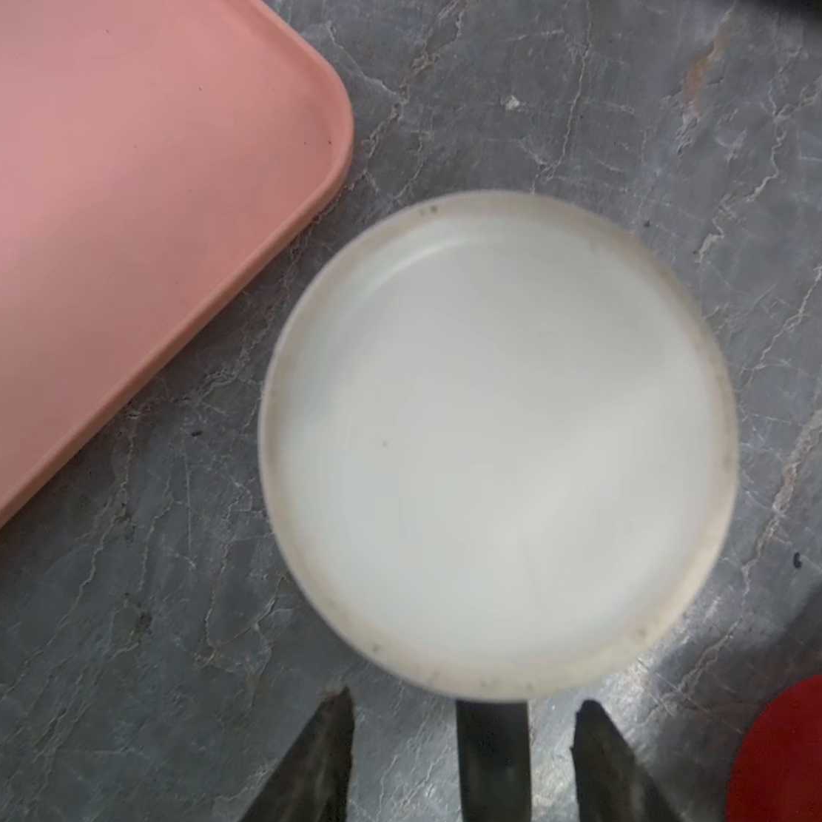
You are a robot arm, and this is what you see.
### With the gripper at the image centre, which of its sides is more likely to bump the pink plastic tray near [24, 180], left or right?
left

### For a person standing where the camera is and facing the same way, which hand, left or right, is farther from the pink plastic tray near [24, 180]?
right

